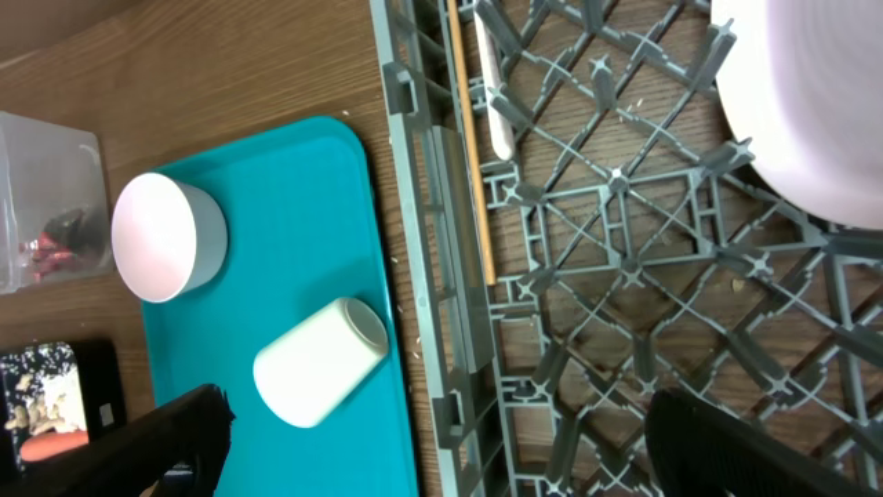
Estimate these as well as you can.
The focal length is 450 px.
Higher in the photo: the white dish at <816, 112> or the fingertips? The white dish at <816, 112> is higher in the photo.
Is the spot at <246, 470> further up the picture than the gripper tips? No.
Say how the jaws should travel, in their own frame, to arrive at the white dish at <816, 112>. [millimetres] 174 mm right, 42 mm up and 142 mm forward in the gripper frame.
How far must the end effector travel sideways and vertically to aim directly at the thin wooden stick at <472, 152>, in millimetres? 23 mm right and 1 mm up.
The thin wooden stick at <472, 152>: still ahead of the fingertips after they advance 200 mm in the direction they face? Yes
